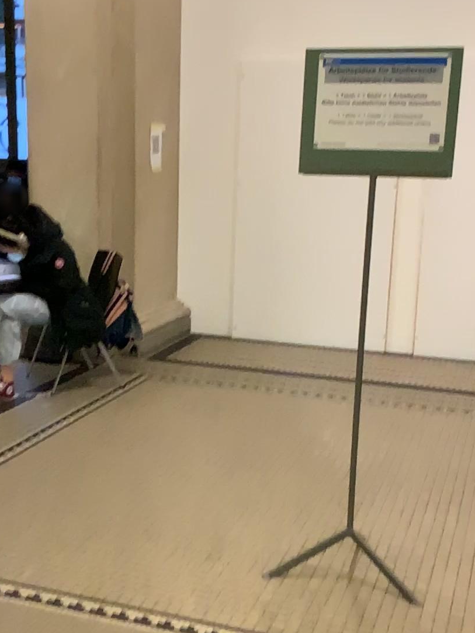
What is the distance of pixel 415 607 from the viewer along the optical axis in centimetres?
313

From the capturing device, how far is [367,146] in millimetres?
3075

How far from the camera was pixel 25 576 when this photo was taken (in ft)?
10.6

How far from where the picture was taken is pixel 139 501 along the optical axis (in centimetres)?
396

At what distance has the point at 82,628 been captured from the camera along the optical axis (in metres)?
2.88

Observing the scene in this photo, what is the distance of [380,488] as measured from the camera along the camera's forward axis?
13.8 feet

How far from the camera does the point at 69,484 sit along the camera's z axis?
4129 millimetres

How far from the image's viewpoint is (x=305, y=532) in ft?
12.2

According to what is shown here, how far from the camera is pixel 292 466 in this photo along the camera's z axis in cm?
447
